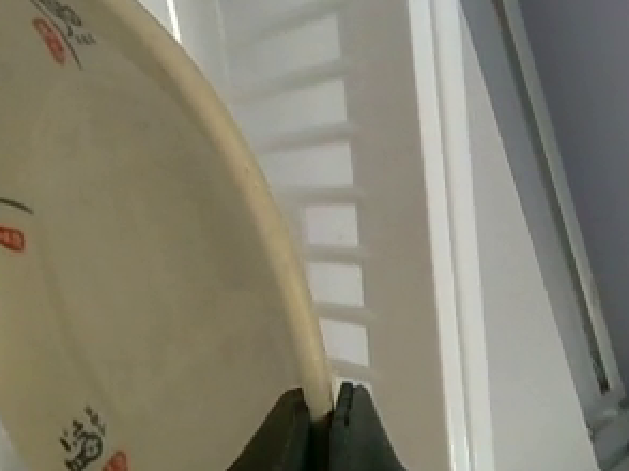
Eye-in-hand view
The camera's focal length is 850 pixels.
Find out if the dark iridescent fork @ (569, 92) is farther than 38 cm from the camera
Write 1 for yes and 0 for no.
There isn't a dark iridescent fork in this view.

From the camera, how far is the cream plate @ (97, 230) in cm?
I'd say 19.9 cm.

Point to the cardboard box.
I can't answer that: there isn't a cardboard box in the photo.

